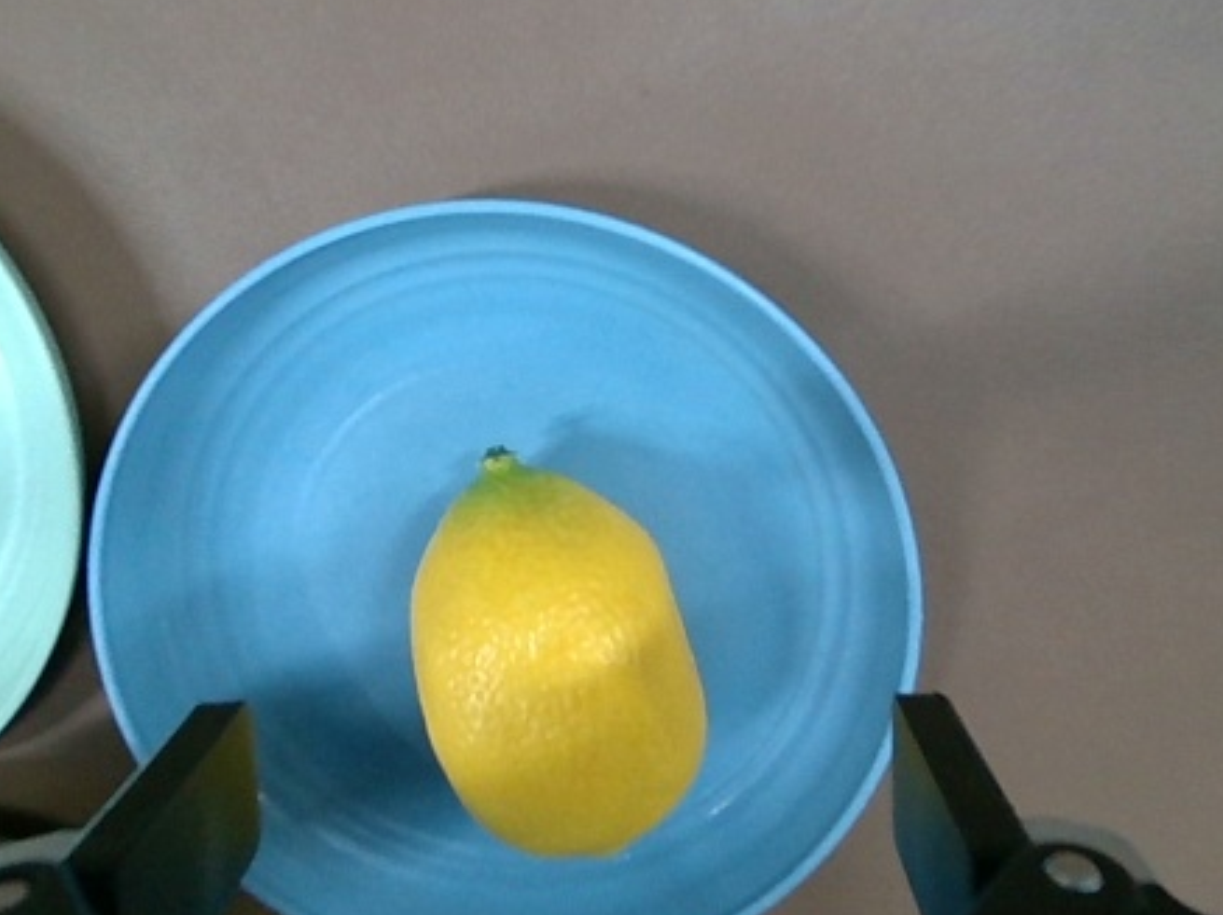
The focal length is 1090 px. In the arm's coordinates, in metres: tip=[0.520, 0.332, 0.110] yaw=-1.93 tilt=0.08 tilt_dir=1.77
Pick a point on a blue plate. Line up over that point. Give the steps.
Blue plate: at (281, 485)
Where the gripper would land: (617, 543)
Offset right in the picture ≈ -0.087 m
Offset up in the picture ≈ 0.001 m
Picture right, in the arm's axes = (cos(yaw), sin(yaw)) = (cos(-1.93), sin(-1.93)) = (-0.352, -0.936)
Picture up, in the arm's axes = (-sin(yaw), cos(yaw)) = (0.936, -0.352)
Move = offset right · picture right + offset up · picture up = -0.087 · (-0.352, -0.936) + 0.001 · (0.936, -0.352) = (0.032, 0.081) m
New position = tip + move = (0.520, 0.332) + (0.032, 0.081) = (0.552, 0.413) m
Length of the move = √(0.032² + 0.081²) = 0.087 m
Lined up before the move (within 0.02 m)? 0.087 ≥ 0.02, so no
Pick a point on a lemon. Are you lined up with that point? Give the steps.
Lemon: at (561, 658)
Where the gripper would land: (617, 543)
Offset right in the picture ≈ -0.010 m
Offset up in the picture ≈ -0.019 m
Picture right, in the arm's axes = (cos(yaw), sin(yaw)) = (cos(-1.93), sin(-1.93)) = (-0.352, -0.936)
Picture up, in the arm's axes = (-sin(yaw), cos(yaw)) = (0.936, -0.352)
Move = offset right · picture right + offset up · picture up = -0.010 · (-0.352, -0.936) + (-0.019) · (0.936, -0.352) = (-0.014, 0.016) m
New position = tip + move = (0.520, 0.332) + (-0.014, 0.016) = (0.506, 0.348) m
Length of the move = √((-0.014)² + 0.016²) = 0.021 m
Lined up (within 0.02 m)? 0.021 ≥ 0.02, so no
